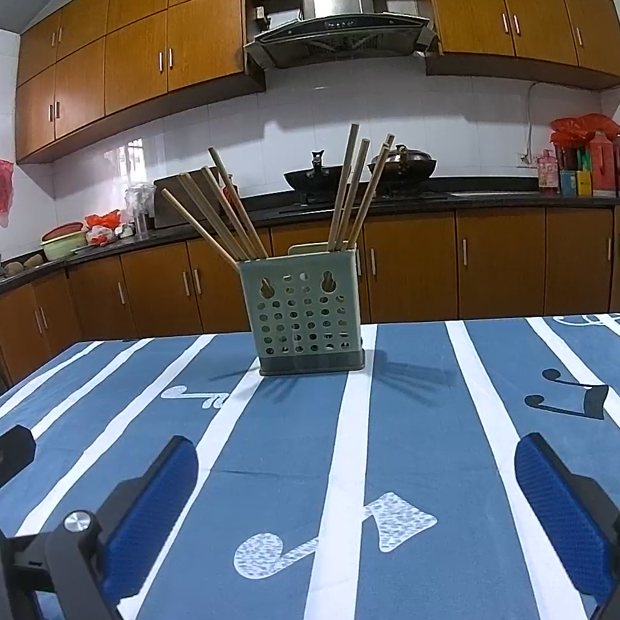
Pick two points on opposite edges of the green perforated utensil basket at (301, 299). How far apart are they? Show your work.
Physical size ≈ 12.7 cm
Edge pixels: (248, 313), (358, 304)
Size in pixels = √((358 - 248)² + (313 - 304)²) = 110 px
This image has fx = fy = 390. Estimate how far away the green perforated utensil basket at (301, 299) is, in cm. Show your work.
Distance = focal length · physical size / size in pixels = 390 · 12.7 / 110 = 45.0 cm
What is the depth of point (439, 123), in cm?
184.7
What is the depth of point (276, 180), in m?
1.966
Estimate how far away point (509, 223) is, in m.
1.489
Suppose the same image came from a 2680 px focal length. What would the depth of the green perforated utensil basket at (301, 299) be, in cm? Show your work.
Distance = focal length · physical size / size in pixels = 2680 · 12.7 / 110 = 309.4 cm
